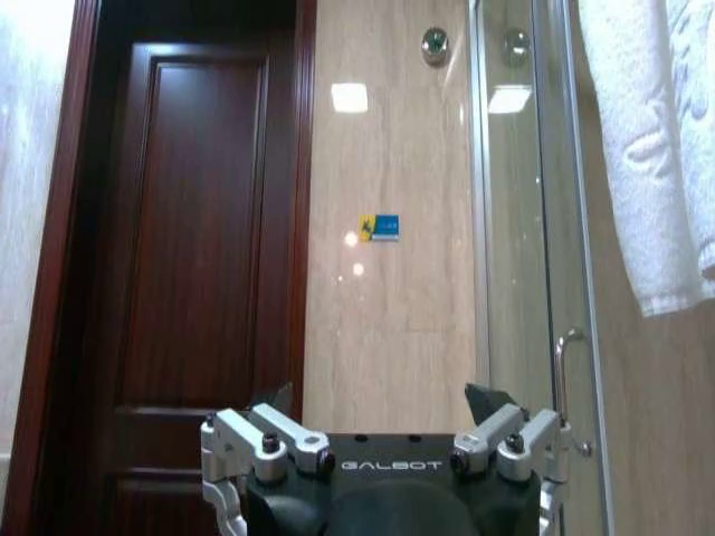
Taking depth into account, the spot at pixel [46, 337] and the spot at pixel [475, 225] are 49.4in apart.
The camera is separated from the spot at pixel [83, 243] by 43.7in.
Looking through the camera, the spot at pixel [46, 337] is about 39.9in away.
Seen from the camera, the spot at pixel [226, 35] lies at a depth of 49.8in.
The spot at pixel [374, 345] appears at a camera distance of 40.8in.
